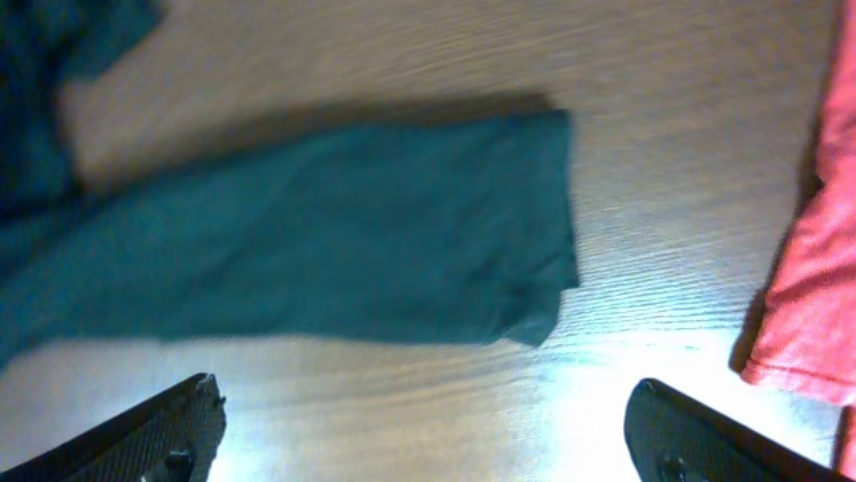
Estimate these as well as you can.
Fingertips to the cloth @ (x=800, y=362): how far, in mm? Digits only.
275
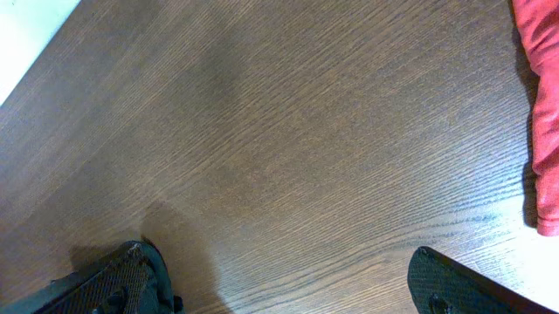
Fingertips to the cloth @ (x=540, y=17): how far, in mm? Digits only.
249
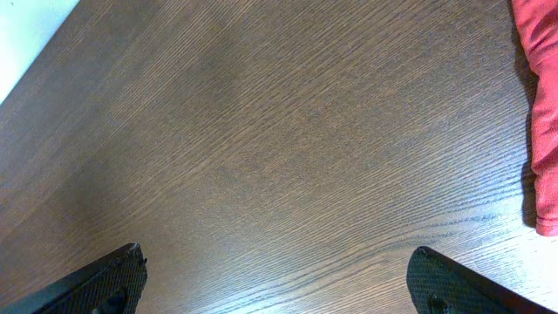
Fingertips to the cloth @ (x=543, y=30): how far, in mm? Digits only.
247
